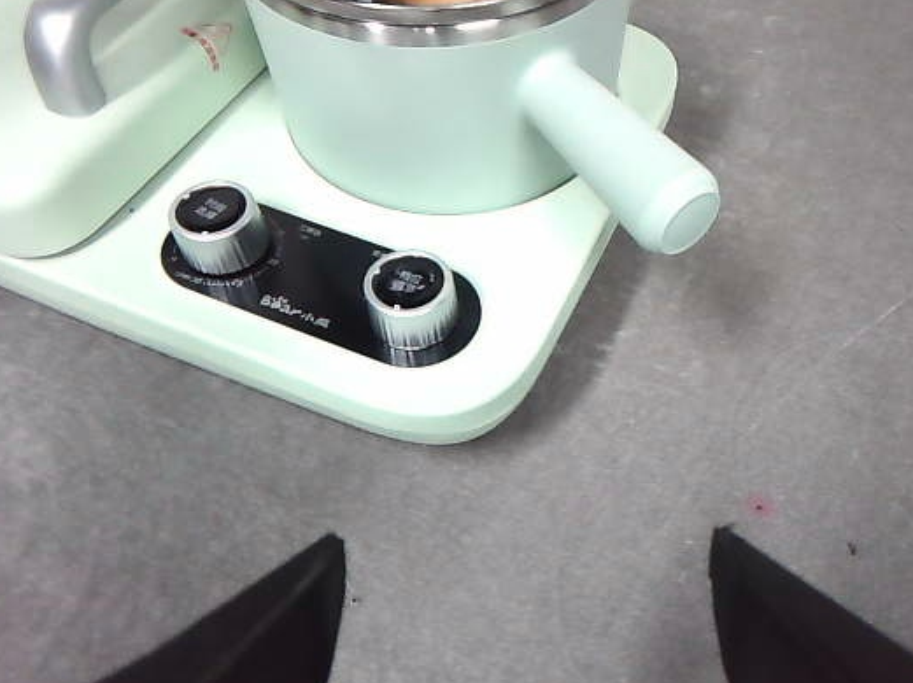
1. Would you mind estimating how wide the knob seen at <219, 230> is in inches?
I'd say 1.3 inches.
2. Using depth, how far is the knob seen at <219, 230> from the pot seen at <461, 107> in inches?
My estimate is 4.1 inches.
